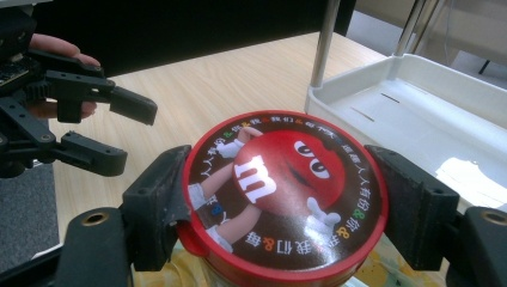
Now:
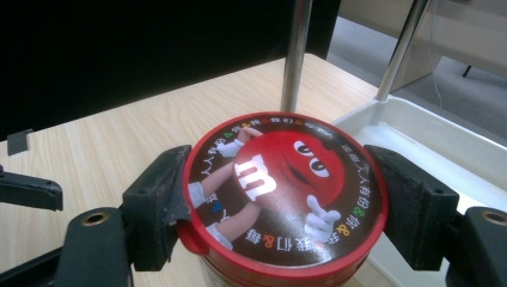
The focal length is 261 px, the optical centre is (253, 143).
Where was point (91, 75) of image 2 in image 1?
[127, 51]
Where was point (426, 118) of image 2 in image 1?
[437, 71]
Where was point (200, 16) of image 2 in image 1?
[226, 1]
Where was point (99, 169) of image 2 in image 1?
hidden
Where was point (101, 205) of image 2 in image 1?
[160, 132]
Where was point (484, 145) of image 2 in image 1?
[487, 89]
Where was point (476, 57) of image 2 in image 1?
[493, 51]
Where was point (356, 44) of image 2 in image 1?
[372, 40]
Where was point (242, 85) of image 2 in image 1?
[271, 53]
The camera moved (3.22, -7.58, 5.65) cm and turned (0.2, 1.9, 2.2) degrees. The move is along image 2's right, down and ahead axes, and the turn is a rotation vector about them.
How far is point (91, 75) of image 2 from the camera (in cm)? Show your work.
In image 1: (127, 51)
Lens distortion: small
Without the rotation = (127, 51) rotated by (-0.2, -1.9, -2.2) degrees = (113, 56)
Shift in x = 113 − 91 = 22 px
Pixels from centre = 113 − 253 = -140 px
Depth = (focal length × move right − pixels from centre × move ahead) / shift = (261 × 3.22 − (-140) × 5.65) / 22 = (840.42 − (-791)) / 22 = 1631.42 / 22 = 74.2 cm
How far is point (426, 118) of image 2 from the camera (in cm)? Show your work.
In image 1: (437, 71)
Lens distortion: small
Without the rotation = (437, 71) rotated by (-0.2, -1.9, -2.2) degrees = (421, 67)
Shift in y = 67 − 118 = -51 px
Pixels from centre = 67 − 143 = -76 px
Depth = (focal length × move down − pixels from centre × move ahead) / shift = (261 × (-7.58) − (-76) × 5.65) / (-51) = (-1978.38 − (-429.4)) / (-51) = -1548.98 / (-51) = 30.4 cm
